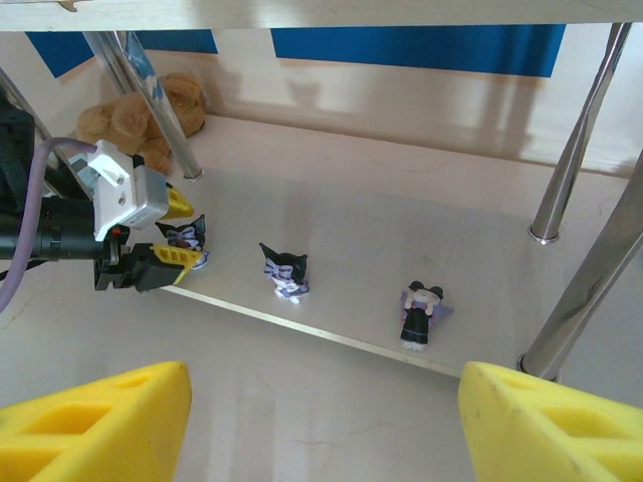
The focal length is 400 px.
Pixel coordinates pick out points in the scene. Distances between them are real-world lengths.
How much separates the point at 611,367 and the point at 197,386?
41.7 centimetres

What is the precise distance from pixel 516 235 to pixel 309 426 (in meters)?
0.289

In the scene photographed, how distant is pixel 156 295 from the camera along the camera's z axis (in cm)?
51.6

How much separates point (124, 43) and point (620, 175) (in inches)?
25.82

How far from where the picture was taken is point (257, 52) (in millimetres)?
675

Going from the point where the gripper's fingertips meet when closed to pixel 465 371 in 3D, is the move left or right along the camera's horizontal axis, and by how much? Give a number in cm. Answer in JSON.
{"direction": "right", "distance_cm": 3.2}

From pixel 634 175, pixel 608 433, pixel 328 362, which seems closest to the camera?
pixel 608 433

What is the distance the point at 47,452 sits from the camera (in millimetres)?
58

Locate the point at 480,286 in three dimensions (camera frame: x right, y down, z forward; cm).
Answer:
(15.7, 4.4, 38.2)

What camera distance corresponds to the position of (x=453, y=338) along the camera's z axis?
35.0 cm

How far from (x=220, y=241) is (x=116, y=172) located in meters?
0.170

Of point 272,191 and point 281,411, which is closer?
point 281,411

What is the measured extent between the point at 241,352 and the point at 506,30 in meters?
0.506

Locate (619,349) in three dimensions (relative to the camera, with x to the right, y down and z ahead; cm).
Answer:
(29.6, 10.8, 38.6)

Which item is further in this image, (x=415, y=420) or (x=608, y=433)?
(x=415, y=420)

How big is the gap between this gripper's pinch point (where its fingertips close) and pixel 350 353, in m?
0.343

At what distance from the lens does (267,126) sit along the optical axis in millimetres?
758

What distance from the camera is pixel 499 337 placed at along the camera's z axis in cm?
34.5

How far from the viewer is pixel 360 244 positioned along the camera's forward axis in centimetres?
44.0

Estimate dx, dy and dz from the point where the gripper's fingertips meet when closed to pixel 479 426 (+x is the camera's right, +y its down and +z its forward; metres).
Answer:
(0.033, 0.006, -0.011)

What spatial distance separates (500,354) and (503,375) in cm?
28.6

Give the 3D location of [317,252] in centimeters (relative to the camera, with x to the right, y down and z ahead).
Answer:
(-0.2, 1.3, 44.2)

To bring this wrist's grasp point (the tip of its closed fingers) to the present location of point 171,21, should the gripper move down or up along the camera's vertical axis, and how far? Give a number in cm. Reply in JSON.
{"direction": "up", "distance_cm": 14.4}

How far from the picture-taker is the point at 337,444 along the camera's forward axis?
0.365 metres

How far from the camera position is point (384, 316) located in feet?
1.230

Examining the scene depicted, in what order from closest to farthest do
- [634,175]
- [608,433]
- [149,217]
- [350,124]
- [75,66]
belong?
[608,433] → [634,175] → [149,217] → [350,124] → [75,66]
